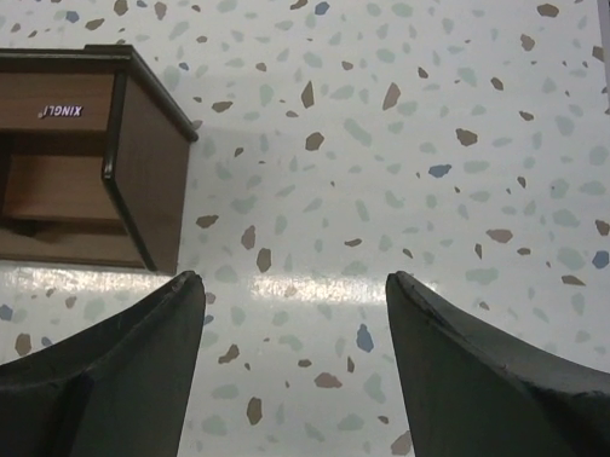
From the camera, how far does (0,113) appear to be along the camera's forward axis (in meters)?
0.297

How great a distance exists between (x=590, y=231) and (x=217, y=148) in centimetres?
32.1

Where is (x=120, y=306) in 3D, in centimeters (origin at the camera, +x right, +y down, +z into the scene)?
(-15.5, 6.5, 39.6)

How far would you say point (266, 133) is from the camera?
1.388 ft

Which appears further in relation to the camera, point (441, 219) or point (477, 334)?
point (441, 219)

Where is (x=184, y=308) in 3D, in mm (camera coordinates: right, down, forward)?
(-31, 21, 124)

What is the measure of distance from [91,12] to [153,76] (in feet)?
0.693

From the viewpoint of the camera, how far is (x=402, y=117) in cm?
41.9

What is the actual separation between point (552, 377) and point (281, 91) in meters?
0.395

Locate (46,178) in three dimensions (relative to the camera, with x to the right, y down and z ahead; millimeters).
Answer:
(-182, -35, 330)

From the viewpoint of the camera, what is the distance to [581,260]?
0.385m

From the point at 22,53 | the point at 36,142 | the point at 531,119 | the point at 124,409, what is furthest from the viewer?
the point at 531,119

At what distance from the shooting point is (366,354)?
0.378 meters

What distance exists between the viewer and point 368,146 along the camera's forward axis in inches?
16.35

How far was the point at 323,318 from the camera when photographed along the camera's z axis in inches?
15.17

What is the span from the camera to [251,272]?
0.397 metres

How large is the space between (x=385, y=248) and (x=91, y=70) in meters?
0.252

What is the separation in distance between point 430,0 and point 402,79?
8.6cm

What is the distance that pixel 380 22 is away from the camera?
44.1 centimetres

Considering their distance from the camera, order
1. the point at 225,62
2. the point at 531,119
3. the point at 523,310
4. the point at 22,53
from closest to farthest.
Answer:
the point at 22,53, the point at 523,310, the point at 531,119, the point at 225,62

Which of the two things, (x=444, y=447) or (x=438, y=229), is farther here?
(x=438, y=229)

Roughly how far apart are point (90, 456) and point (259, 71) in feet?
1.341

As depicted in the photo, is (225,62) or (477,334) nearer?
(477,334)
